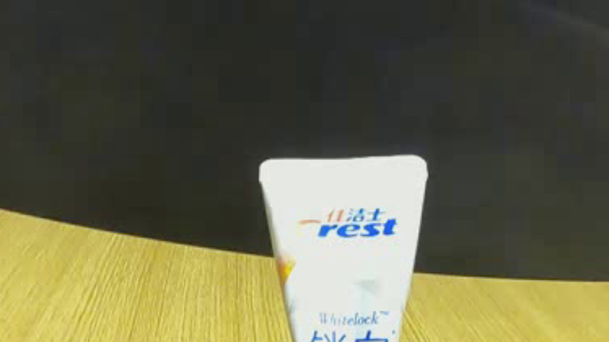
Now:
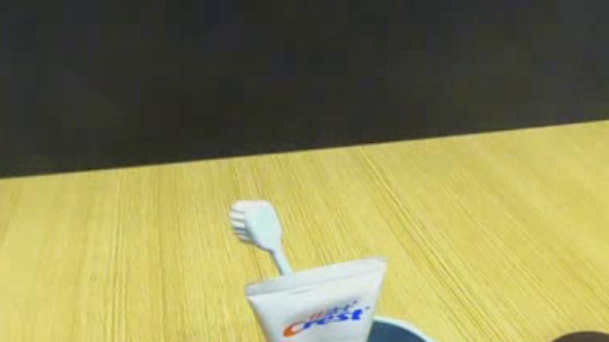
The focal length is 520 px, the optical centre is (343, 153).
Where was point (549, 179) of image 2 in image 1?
[586, 334]
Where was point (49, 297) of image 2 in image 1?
out of view
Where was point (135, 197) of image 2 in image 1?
[118, 264]
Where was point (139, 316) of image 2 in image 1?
out of view
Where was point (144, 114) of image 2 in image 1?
[154, 176]
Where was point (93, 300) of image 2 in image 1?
out of view
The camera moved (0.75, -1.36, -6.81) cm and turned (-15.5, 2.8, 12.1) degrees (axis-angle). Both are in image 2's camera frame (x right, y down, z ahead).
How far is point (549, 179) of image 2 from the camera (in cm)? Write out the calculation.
Same point in image 1: (586, 334)
Lens distortion: too large to triangulate
Depth ≈ 56.9 cm
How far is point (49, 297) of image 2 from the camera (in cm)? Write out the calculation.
Same point in image 1: out of view, so can't triangulate
Depth ≈ 36.5 cm
